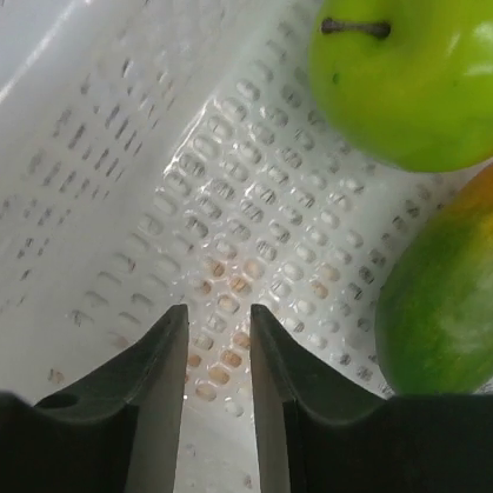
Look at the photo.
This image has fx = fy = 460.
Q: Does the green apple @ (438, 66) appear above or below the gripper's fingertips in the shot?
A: In the shot, the green apple @ (438, 66) is above the gripper's fingertips.
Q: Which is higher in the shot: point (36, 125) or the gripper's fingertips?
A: Point (36, 125) is higher in the shot.
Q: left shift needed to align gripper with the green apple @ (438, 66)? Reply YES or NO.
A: NO
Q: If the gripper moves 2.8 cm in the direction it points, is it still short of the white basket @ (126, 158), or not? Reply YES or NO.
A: YES
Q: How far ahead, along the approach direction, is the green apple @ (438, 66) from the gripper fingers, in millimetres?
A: It's 40 mm.
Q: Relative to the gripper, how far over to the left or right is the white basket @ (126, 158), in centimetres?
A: 3.7 cm left.
